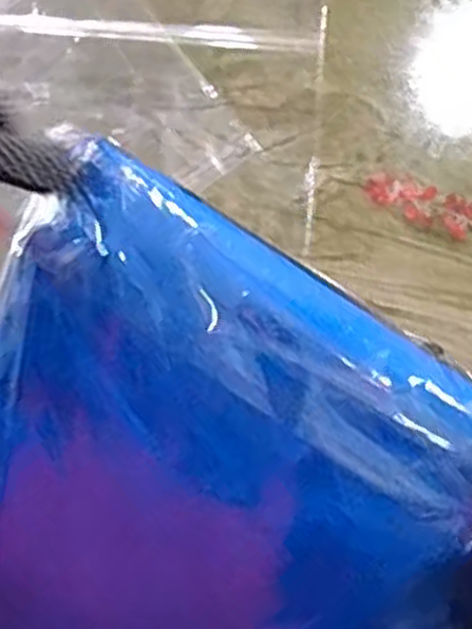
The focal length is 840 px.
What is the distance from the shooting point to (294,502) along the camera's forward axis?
337mm

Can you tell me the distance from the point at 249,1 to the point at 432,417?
32.2 centimetres

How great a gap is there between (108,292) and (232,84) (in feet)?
0.793

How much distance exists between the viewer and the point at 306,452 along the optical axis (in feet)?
1.069

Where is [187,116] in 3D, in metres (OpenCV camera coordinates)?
(-0.030, -0.123, 0.511)

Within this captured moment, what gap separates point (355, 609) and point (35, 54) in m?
0.380

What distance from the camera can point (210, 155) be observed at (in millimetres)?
502

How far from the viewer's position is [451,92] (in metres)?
0.499

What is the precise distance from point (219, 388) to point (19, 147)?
0.118 m

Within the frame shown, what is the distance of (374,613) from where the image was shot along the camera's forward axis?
34.1cm

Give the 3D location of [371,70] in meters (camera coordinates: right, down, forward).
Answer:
(0.085, -0.154, 0.508)

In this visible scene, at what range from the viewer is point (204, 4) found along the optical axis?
52.9 centimetres

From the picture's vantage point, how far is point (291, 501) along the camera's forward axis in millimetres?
338

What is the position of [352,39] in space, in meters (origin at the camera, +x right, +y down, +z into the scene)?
(0.074, -0.176, 0.513)

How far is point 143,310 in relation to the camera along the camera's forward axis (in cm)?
32.3

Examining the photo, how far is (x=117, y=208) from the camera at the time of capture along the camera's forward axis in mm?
318

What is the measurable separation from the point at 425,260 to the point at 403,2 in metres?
0.178

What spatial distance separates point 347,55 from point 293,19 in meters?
0.044
